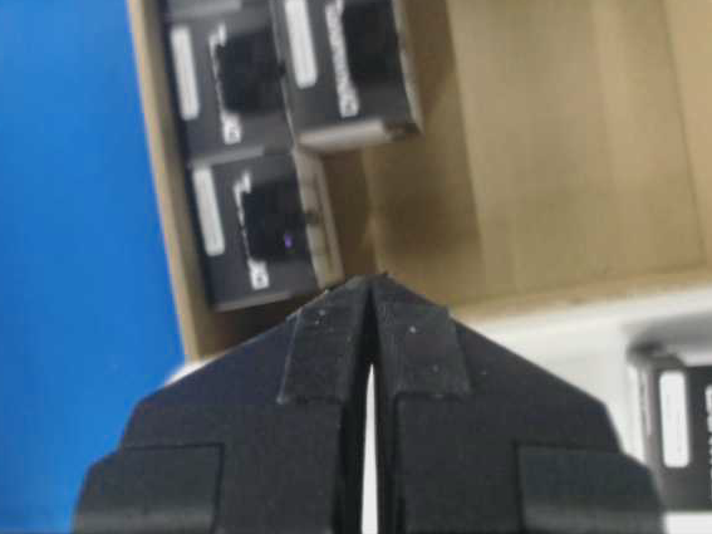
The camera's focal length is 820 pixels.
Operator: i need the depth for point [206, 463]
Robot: Looks like 79 millimetres.
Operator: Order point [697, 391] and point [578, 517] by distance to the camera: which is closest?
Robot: Point [578, 517], by the look of it.
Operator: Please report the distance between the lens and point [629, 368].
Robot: 351 millimetres.
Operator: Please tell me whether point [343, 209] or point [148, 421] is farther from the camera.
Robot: Point [343, 209], I'd say.
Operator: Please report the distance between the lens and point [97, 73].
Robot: I'd say 400 millimetres.
